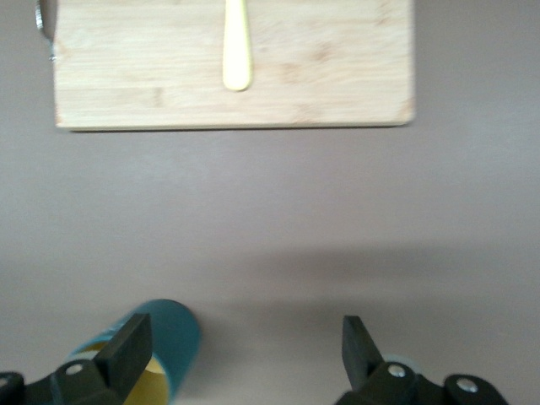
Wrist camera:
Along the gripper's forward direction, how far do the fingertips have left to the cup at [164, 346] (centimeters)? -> 8.4 cm.
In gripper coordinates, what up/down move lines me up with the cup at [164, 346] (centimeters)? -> Down 6.2 cm.
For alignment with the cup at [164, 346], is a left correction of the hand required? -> Yes.
